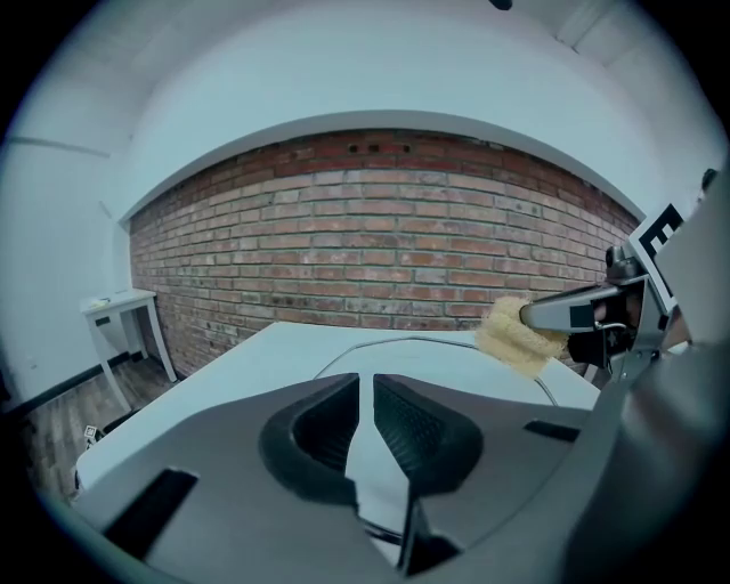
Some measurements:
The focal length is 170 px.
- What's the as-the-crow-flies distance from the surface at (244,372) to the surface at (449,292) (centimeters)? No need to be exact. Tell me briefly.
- That's roughly 63 cm.
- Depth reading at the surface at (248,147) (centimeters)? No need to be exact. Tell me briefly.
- It's 49 cm away.
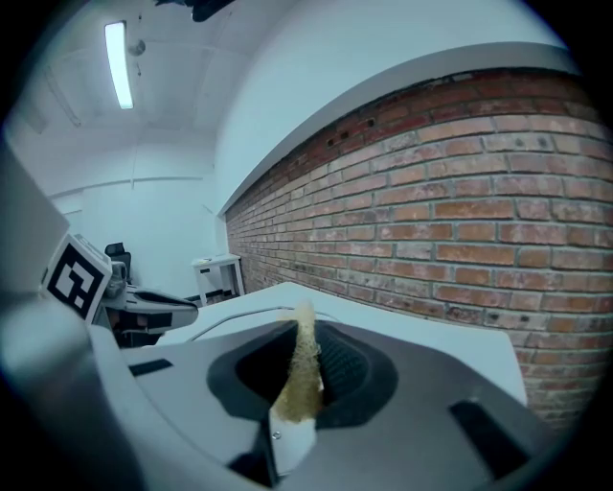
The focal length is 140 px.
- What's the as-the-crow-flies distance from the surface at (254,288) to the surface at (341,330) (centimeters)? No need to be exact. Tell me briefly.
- That's roughly 157 cm.
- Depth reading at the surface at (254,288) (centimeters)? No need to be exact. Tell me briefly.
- It's 150 cm away.
